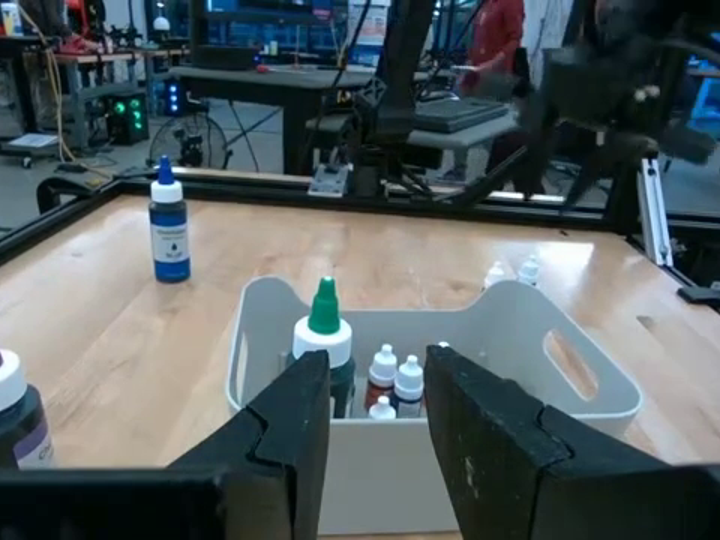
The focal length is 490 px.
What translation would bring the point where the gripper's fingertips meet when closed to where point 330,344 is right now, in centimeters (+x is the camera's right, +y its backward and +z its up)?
(-1.8, -13.0, -1.7)

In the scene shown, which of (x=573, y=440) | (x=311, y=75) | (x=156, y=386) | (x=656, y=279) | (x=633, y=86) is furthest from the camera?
(x=311, y=75)

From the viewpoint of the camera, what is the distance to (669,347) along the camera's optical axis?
42.3 cm

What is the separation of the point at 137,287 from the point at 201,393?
0.173 metres

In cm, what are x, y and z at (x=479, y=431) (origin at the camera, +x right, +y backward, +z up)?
(1.9, -7.7, -2.5)

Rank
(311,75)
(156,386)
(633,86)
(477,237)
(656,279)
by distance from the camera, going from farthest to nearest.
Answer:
1. (311,75)
2. (477,237)
3. (656,279)
4. (633,86)
5. (156,386)

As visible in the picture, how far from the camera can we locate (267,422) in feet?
0.226

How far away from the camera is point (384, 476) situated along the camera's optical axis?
0.219m

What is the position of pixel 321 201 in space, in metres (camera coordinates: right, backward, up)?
(-0.055, -0.684, 0.096)

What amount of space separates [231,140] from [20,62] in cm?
162.5

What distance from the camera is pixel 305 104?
3.359 ft

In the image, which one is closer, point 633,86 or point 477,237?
point 633,86

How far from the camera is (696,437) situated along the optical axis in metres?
0.322

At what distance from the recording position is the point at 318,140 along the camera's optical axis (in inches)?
39.44

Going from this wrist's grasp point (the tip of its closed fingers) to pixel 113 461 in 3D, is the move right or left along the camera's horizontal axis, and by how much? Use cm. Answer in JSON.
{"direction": "left", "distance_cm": 13.9}

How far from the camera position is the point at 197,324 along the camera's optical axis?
0.391 m

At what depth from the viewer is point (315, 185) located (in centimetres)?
71.9

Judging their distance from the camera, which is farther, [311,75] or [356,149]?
[311,75]

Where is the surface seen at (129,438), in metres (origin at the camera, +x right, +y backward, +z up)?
(-0.135, -0.273, -0.099)

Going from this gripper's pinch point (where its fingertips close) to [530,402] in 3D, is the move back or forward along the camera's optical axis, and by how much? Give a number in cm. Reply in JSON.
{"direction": "back", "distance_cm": 3.3}

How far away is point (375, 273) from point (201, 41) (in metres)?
0.896

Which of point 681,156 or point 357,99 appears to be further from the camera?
point 357,99

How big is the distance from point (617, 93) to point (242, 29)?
3.465 ft

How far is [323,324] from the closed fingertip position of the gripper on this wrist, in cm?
13.4

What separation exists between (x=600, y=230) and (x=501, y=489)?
701 mm

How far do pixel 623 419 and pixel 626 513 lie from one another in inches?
7.52

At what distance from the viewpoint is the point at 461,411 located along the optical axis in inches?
3.30
